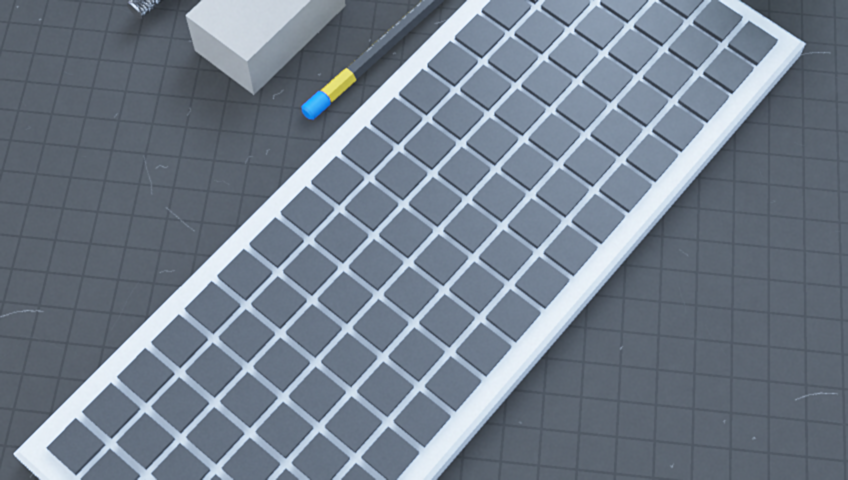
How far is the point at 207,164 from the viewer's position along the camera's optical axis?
0.597m

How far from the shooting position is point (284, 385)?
537 millimetres

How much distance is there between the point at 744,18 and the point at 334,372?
0.247m

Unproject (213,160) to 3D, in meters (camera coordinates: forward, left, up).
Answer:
(0.598, 0.092, 0.035)

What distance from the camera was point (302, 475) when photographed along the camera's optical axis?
525 millimetres

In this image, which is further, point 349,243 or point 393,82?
point 393,82

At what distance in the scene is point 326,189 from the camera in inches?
22.58

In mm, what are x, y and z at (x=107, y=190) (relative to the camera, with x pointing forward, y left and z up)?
(592, 137, 21)

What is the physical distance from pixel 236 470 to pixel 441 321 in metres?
0.100

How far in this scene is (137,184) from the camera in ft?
1.945

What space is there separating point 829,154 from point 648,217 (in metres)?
0.094

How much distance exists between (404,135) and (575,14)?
0.323ft

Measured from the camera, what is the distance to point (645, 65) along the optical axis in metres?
0.604

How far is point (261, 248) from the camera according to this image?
562mm

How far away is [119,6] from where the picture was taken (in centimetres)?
63.2

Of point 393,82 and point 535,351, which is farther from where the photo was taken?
point 393,82

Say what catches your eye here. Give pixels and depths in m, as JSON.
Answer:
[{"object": "keyboard", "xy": [425, 248], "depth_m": 0.562}]
